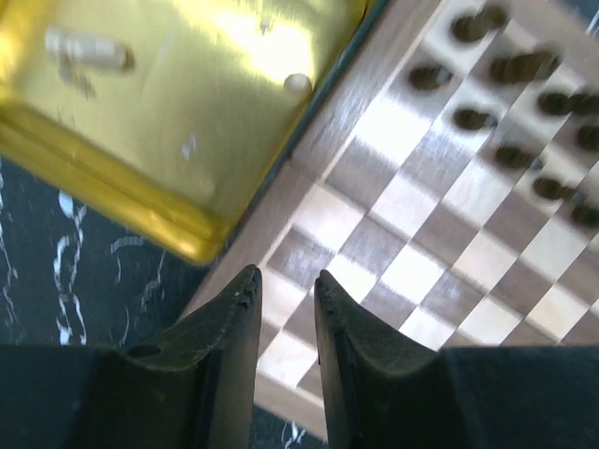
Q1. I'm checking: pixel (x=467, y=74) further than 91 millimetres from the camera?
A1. yes

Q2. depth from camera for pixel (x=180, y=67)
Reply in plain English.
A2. The camera is 228 millimetres from pixel (x=180, y=67).

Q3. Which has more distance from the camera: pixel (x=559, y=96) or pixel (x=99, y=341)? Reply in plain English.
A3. The farther one is pixel (x=99, y=341).

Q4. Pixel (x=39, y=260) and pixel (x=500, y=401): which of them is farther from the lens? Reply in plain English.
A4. Looks like pixel (x=39, y=260).

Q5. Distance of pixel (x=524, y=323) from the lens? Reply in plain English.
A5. Around 254 millimetres.

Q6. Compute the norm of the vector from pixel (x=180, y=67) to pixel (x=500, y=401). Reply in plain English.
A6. approx 237 millimetres

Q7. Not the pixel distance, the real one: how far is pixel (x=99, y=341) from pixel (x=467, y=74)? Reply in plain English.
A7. About 282 millimetres apart.

